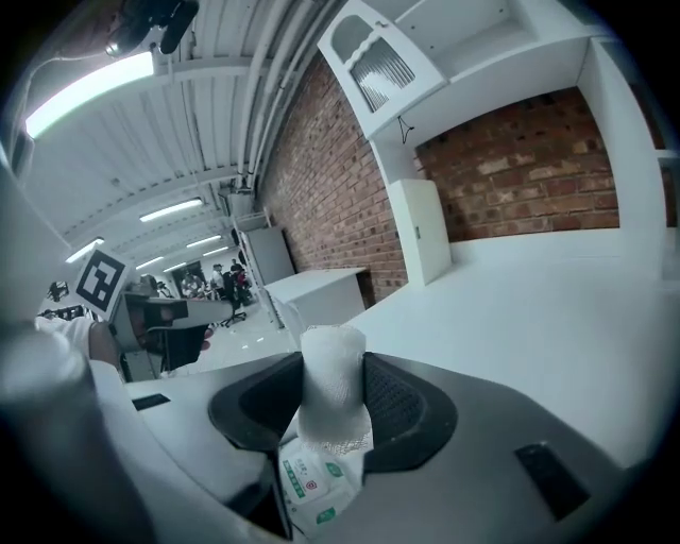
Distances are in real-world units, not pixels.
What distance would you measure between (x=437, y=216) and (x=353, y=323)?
0.446 m

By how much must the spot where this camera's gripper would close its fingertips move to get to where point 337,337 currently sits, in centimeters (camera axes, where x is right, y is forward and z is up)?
(0.6, -0.6, 1.1)

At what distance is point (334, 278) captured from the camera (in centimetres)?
105.0

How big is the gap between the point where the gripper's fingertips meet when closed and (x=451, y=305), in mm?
320

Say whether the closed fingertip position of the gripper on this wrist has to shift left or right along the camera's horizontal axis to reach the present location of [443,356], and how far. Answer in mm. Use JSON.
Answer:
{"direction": "right", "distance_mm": 158}

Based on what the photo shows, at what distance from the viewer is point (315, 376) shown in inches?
3.74

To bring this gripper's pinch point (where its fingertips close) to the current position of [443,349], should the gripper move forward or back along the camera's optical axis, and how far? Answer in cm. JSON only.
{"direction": "forward", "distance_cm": 9.9}

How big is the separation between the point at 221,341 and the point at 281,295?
7.572 feet

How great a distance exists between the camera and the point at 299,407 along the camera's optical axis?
0.096 m

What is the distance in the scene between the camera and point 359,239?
109.6 cm

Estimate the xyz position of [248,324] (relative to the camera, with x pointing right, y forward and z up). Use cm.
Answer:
(-175.5, 280.3, -100.0)

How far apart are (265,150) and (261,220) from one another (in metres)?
1.172

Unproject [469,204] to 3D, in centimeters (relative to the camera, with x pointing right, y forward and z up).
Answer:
(51.3, 50.2, 27.0)

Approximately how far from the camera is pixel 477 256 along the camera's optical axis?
1.564 feet

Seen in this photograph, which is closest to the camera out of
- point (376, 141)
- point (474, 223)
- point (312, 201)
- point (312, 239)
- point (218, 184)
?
point (376, 141)

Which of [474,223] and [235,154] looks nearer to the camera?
[474,223]

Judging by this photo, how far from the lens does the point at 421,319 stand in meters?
0.301

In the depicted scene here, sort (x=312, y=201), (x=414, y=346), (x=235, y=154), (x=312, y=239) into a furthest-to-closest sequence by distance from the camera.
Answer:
(x=235, y=154)
(x=312, y=239)
(x=312, y=201)
(x=414, y=346)

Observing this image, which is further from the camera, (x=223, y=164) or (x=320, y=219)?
(x=223, y=164)

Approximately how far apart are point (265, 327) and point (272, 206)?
199.7 cm

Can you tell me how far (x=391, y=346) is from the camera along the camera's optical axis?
0.252m

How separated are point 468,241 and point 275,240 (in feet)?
7.228

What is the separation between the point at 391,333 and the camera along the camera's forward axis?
291mm

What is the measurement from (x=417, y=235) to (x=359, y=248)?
2.330ft

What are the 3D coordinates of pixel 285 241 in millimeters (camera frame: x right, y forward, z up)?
(-814, 2360, 478)

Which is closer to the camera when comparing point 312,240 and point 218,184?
point 312,240

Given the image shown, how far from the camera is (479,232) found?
19.88 inches
